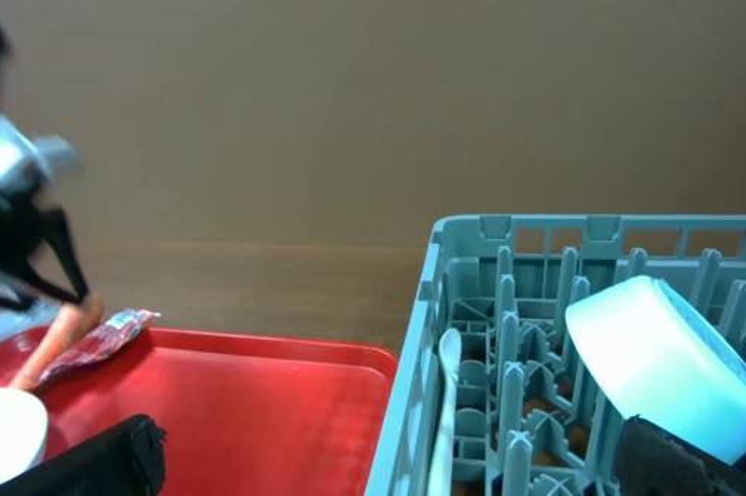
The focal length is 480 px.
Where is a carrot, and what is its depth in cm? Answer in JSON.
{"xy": [76, 322], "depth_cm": 45.4}
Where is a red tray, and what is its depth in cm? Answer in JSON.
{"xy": [266, 405], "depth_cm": 38.6}
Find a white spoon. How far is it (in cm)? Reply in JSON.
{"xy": [449, 341], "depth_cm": 37.2}
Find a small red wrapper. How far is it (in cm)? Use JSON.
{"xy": [129, 322], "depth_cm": 47.0}
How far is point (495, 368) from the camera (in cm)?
37.4
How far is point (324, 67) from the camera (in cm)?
58.3
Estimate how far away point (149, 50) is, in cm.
62.0
